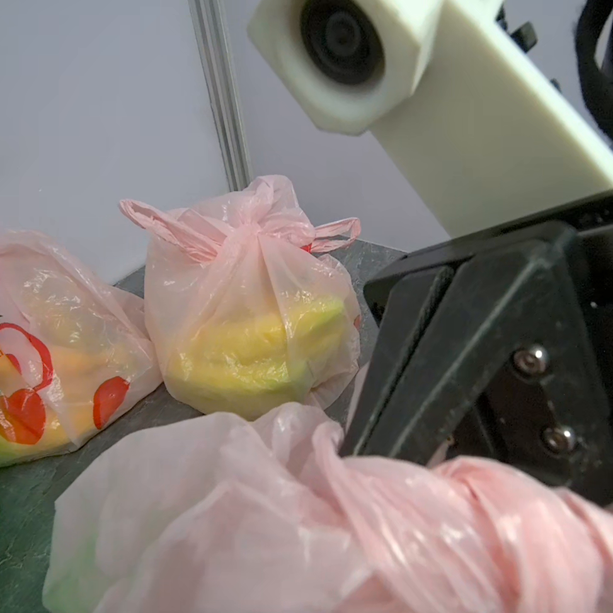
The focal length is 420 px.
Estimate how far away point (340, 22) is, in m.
0.076
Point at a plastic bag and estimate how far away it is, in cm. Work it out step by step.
Pixel: (255, 316)
Edge pixels: (147, 316), (350, 282)
Size in the image = sqrt((350 - 147)**2 + (316 - 282)**2) = 206 px
Physical size ~ 20.2 cm
Depth = focal length * physical size / size in the image = 420 * 20.2 / 206 = 41.2 cm
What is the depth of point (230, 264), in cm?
39.7
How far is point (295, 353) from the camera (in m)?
0.400
